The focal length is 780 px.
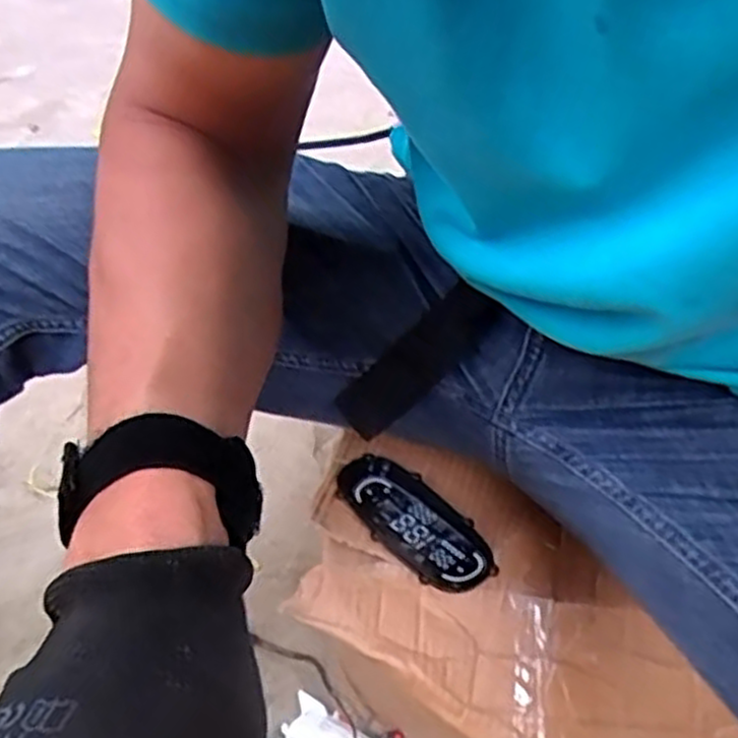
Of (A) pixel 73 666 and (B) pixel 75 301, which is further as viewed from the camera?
(B) pixel 75 301

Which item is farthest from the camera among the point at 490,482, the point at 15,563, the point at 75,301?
the point at 15,563

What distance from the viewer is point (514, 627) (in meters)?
0.490

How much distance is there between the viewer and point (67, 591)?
22.1 cm

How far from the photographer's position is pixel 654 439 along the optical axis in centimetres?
36.9

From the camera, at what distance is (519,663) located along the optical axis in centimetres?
47.9

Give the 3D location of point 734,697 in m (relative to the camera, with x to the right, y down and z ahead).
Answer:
(0.159, 0.143, 0.341)

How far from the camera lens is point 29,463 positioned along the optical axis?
87.3cm

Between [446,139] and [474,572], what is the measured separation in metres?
0.302

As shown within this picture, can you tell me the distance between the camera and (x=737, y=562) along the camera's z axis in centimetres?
32.7

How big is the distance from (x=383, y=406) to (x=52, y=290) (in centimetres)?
20.0

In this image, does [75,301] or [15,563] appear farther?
[15,563]

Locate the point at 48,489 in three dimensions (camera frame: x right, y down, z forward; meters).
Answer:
(-0.355, 0.133, 0.864)

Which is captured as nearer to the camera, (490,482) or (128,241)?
(128,241)

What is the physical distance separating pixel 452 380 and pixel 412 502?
0.479ft

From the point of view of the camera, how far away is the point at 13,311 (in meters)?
0.454

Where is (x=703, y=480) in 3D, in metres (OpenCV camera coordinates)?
(0.149, 0.050, 0.348)

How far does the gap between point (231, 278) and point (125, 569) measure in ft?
0.435

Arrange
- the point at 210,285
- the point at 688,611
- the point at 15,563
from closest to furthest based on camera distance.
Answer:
the point at 210,285
the point at 688,611
the point at 15,563

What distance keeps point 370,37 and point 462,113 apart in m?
0.038

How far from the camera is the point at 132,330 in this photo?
0.937 ft

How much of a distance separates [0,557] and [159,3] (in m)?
0.664

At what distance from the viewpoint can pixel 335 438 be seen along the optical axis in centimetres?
61.0
